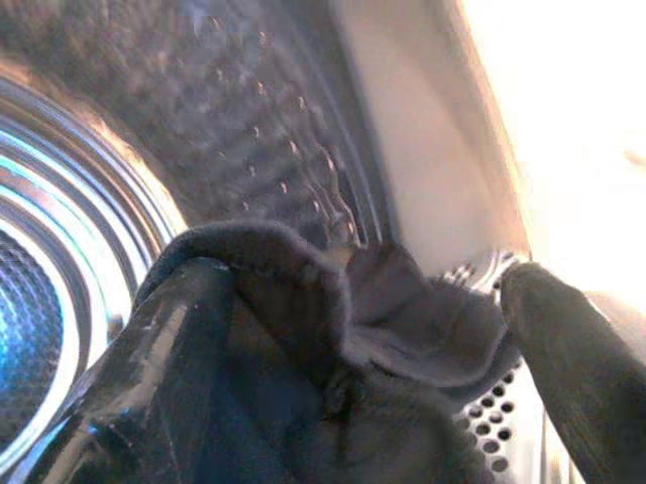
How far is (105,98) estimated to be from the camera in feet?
1.516

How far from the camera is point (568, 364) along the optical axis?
0.073 metres

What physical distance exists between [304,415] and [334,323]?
28 millimetres

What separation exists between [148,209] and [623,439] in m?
0.519

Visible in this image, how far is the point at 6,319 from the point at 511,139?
54.8 cm

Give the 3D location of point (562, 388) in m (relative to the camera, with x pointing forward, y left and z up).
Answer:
(0.075, -0.044, -0.027)

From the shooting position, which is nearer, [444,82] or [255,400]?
[255,400]

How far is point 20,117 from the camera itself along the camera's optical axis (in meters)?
0.445

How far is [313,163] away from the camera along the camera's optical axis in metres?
0.387

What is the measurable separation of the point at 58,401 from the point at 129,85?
36.4cm

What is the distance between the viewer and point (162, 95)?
1.464ft

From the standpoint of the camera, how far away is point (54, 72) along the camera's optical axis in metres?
0.435

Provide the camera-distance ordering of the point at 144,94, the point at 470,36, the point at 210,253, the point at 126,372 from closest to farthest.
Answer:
the point at 126,372, the point at 210,253, the point at 470,36, the point at 144,94

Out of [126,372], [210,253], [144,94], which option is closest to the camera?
[126,372]

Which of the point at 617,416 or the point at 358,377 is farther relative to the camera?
the point at 358,377

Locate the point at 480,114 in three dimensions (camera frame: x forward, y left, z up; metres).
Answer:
(0.209, -0.079, 0.065)

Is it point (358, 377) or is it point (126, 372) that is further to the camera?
point (358, 377)

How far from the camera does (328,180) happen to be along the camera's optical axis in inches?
15.11

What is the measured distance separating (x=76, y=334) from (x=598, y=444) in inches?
21.91

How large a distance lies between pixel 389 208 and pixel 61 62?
379 millimetres

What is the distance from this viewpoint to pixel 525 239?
21.8 cm

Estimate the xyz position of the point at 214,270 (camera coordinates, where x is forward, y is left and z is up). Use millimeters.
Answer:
(87, 24, -6)

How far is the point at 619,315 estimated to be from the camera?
7.4cm
